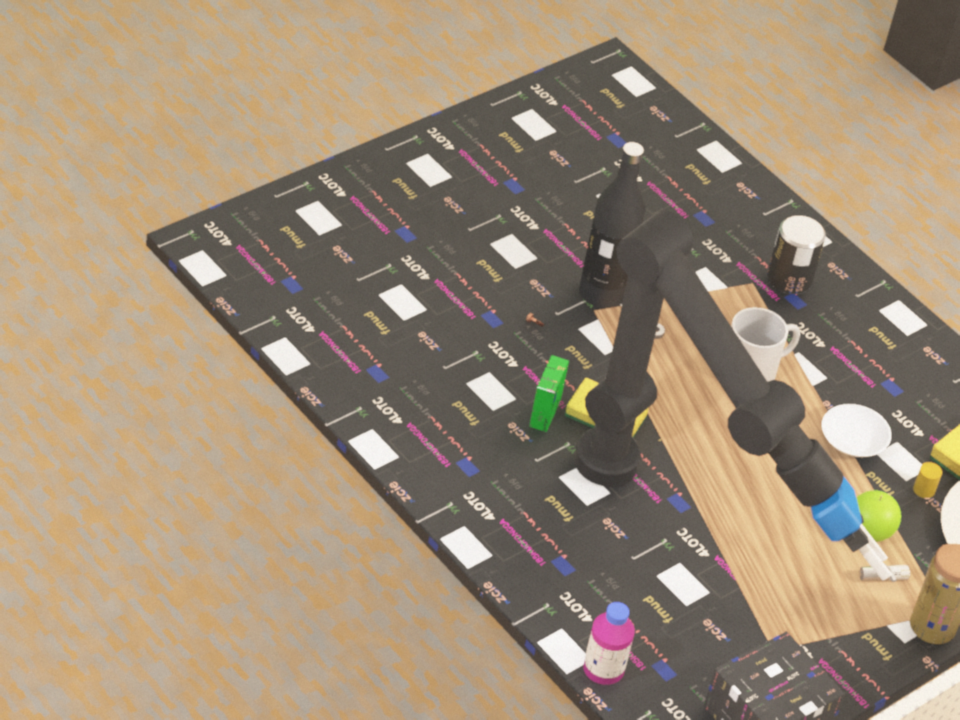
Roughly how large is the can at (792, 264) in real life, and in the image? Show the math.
Physical span ≈ 12.5 cm
Edge pixels: (785, 292), (806, 217)
Span in the image = √((806 − 785)² + (292 − 217)²) = 78 px
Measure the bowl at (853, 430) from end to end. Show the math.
Physical span ≈ 10.1 cm
Edge pixels: (823, 430), (889, 430)
Span in the image = 889 − 823 = 66 px
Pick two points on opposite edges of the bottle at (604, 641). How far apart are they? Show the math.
Physical span ≈ 5.6 cm
Edge pixels: (590, 638), (630, 648)
Span in the image = √((630 − 590)² + (648 − 638)²) = 41 px
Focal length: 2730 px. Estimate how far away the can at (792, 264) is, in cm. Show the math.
Depth = focal length × physical span / span in the image = 2730 × 12.5 / 78 = 437.5 cm
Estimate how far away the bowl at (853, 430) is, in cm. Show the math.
Depth = focal length × physical span / span in the image = 2730 × 10.1 / 66 = 417.8 cm
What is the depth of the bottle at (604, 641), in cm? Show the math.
Depth = focal length × physical span / span in the image = 2730 × 5.6 / 41 = 372.9 cm
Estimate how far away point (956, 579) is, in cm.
378.5
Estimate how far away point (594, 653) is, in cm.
373.4
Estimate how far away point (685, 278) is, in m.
3.70
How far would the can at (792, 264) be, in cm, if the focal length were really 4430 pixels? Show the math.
Depth = focal length × physical span / span in the image = 4430 × 12.5 / 78 = 709.9 cm
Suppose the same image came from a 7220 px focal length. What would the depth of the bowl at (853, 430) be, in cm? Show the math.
Depth = focal length × physical span / span in the image = 7220 × 10.1 / 66 = 1104.9 cm
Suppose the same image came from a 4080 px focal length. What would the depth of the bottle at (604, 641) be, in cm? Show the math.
Depth = focal length × physical span / span in the image = 4080 × 5.6 / 41 = 557.3 cm
